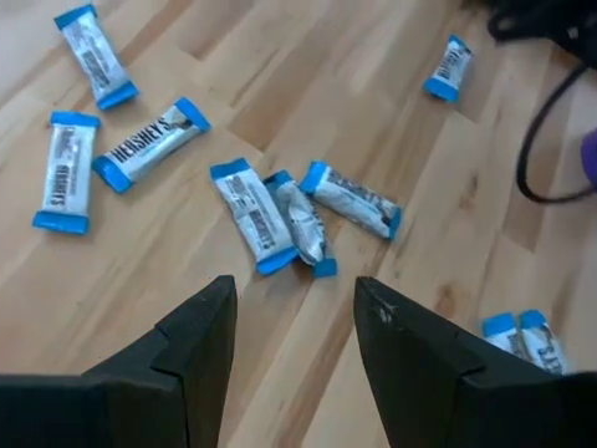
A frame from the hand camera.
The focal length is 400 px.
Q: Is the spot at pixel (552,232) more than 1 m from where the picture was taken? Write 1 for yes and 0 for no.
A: 0
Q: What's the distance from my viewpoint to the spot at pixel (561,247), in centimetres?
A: Roughly 42 cm from the viewpoint.
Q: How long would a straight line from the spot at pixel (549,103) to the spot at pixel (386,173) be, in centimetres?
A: Around 26 cm.
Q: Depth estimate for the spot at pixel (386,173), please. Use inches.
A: Around 15 in.
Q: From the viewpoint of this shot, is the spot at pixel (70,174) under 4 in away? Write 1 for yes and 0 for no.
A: 0
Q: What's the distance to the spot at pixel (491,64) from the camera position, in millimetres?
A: About 484 mm.
